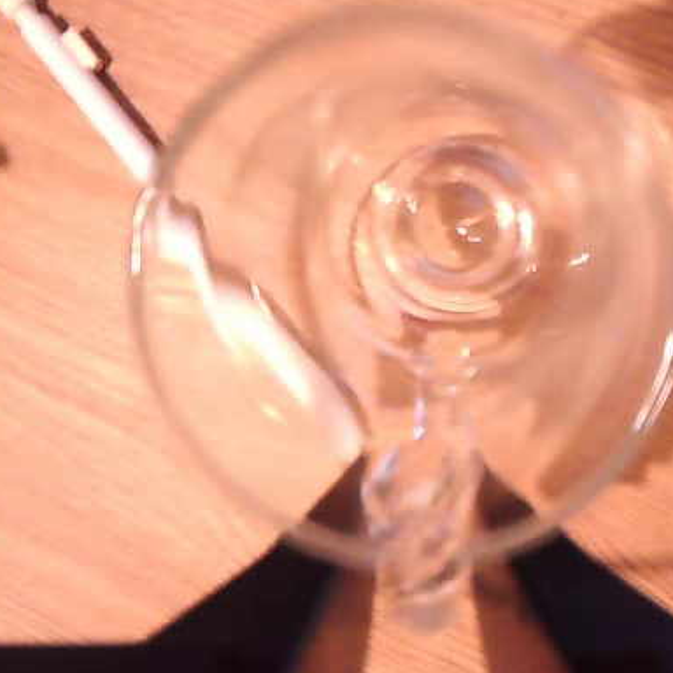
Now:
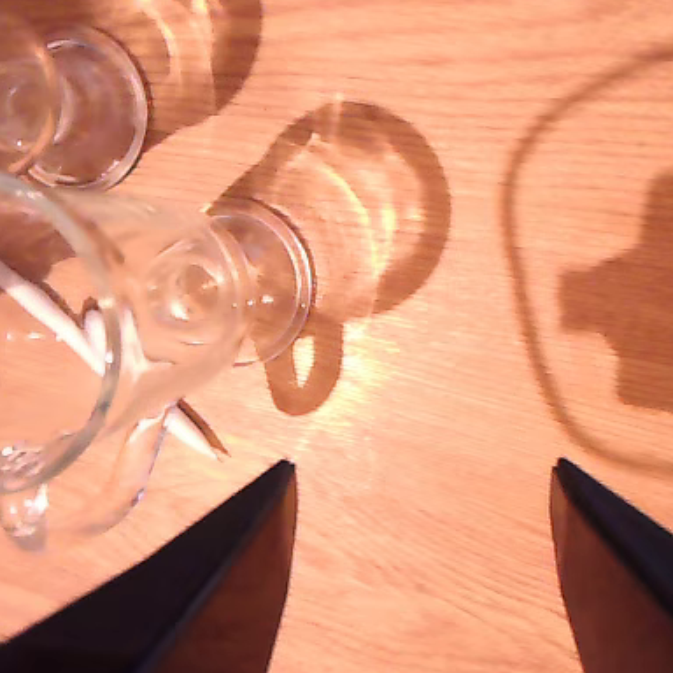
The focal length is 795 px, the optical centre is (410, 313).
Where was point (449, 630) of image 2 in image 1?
out of view
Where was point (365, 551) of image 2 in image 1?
hidden
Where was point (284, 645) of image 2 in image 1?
out of view
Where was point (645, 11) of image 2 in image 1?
out of view
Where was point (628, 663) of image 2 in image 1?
on the gripper
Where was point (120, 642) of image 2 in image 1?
on the gripper
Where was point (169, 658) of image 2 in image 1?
on the gripper
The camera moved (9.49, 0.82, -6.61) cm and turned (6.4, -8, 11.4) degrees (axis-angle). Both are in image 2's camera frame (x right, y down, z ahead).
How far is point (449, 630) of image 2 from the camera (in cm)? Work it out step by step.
Match in image 1: out of view, so can't triangulate
Depth by eye ≈ 26.1 cm
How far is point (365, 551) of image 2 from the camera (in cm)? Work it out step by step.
Match in image 1: hidden, so can't triangulate
Depth by eye ≈ 26.4 cm
